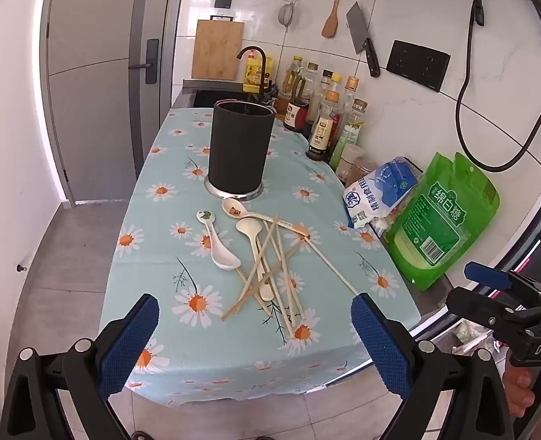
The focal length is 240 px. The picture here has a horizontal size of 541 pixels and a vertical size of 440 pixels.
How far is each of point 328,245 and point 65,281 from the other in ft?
4.87

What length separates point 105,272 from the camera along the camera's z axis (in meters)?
1.14

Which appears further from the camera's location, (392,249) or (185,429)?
(185,429)

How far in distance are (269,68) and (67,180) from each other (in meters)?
1.62

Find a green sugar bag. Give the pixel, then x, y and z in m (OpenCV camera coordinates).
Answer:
[441, 219], at (0.286, -0.005, 0.323)

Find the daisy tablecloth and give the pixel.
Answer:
(163, 242)

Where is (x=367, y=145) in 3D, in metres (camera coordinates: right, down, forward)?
(0.252, -0.194, 0.565)

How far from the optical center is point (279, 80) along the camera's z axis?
1.19 m

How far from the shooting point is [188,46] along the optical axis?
99.4cm

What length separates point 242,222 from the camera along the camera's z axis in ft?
1.26

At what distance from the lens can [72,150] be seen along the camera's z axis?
45.84 inches

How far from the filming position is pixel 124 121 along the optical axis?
118.9 centimetres

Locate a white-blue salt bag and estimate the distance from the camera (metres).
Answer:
[379, 192], 0.449 metres

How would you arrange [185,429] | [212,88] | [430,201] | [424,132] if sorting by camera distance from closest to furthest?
[430,201]
[424,132]
[185,429]
[212,88]

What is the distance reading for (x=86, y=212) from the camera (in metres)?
1.42

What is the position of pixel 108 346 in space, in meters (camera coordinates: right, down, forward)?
(-0.055, 0.043, 0.059)

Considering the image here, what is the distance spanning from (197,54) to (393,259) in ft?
4.30

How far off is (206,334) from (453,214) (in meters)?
0.40

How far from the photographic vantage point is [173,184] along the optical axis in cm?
43.9

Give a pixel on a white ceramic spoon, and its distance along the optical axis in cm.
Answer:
[217,242], 34.6 cm

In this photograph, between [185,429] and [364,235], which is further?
[185,429]

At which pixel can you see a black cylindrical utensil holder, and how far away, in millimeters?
(237,147), 377 millimeters

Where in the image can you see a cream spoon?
[252, 234]
